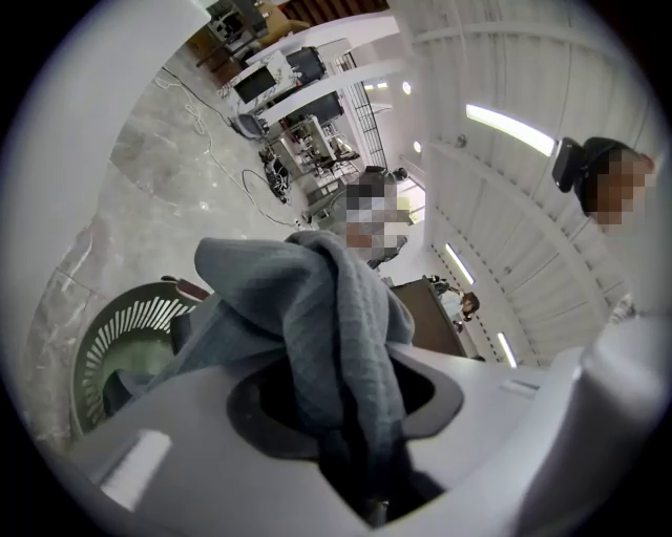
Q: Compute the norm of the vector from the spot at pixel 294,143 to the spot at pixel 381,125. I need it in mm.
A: 6492 mm.
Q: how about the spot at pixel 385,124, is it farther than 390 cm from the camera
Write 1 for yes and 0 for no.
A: 1
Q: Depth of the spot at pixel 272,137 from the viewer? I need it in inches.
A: 71 in.
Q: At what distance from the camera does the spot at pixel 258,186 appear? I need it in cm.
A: 119 cm.
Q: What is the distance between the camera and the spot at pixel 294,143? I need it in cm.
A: 218 cm.
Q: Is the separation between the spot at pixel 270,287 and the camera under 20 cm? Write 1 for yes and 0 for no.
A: 1
